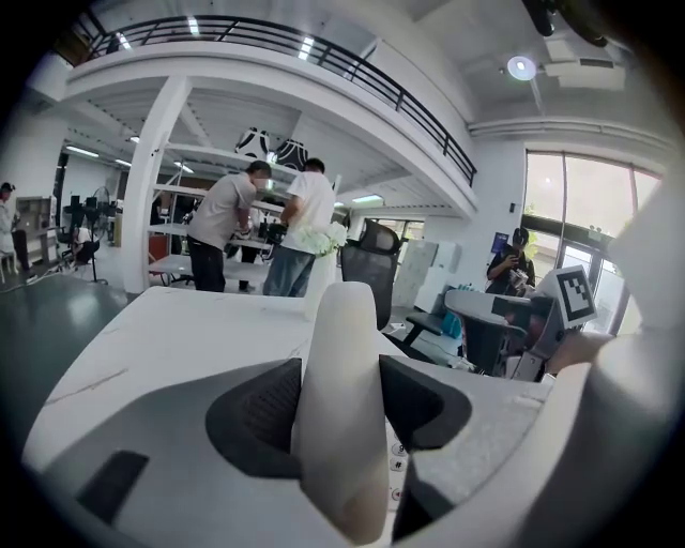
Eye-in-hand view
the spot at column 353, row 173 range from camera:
3.19 m
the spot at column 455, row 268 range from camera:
3.09 m
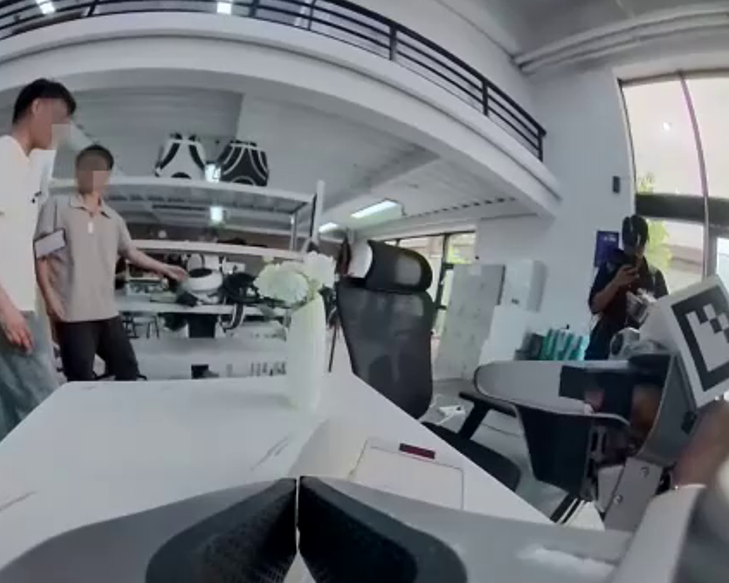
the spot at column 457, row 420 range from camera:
2.07 m
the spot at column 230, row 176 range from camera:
1.60 m
